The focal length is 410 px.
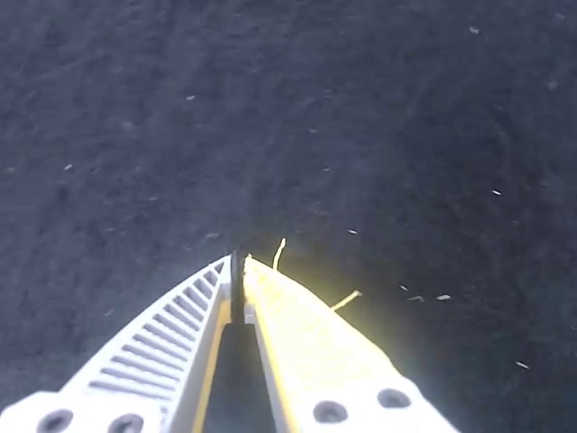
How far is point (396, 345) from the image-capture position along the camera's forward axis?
13.4 cm

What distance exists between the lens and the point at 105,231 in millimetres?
127

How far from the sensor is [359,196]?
0.135 metres

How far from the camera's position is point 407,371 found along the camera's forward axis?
5.28 inches

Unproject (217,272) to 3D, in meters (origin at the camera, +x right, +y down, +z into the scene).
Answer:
(-0.017, 0.018, 0.118)

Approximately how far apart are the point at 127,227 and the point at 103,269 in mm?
14

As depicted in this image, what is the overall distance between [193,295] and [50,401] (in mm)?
41

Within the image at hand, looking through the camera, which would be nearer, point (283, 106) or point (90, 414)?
point (90, 414)

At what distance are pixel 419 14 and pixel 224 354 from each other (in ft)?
0.420

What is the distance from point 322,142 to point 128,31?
0.233 ft

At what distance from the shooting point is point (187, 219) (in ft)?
0.424

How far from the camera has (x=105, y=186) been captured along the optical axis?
12.8 cm

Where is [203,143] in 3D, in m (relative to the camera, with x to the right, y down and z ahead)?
(-0.024, -0.021, 0.131)

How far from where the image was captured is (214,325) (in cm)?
10.3

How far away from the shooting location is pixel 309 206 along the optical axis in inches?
5.24

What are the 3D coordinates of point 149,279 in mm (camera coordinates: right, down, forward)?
(-40, 21, 127)

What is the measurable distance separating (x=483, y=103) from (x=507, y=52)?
0.020 m

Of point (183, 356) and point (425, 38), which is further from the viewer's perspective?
point (425, 38)

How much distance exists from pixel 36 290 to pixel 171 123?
6.5 cm

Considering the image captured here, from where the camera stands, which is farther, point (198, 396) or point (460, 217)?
point (460, 217)

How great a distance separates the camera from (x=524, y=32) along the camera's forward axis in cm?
14.3
